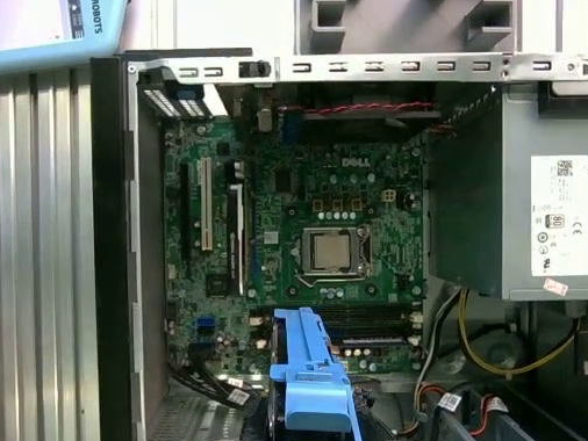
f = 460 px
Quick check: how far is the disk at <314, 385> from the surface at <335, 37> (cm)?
about 35.9 cm
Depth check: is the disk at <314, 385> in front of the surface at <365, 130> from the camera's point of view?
yep
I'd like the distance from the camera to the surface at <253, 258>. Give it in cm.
about 42.7 cm
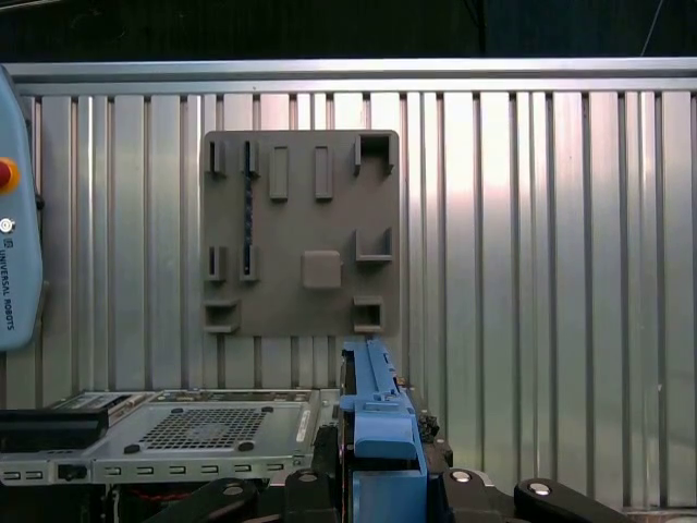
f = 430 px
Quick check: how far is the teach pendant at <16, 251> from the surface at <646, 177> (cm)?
about 65.7 cm
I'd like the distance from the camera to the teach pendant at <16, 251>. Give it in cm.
about 42.0 cm
